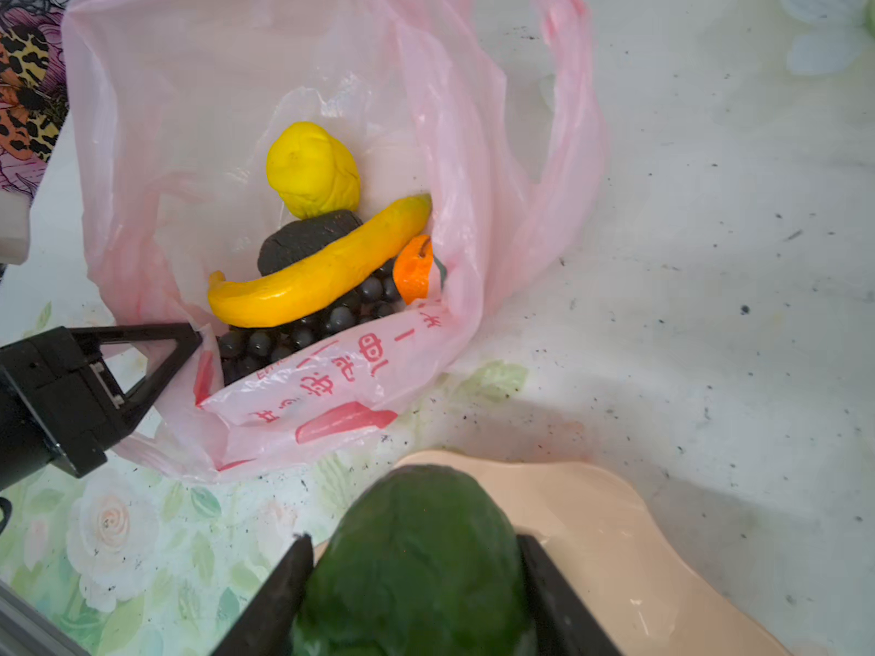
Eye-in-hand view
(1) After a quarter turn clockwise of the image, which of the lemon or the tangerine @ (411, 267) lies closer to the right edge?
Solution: the lemon
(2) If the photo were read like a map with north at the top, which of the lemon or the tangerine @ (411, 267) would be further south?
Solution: the tangerine
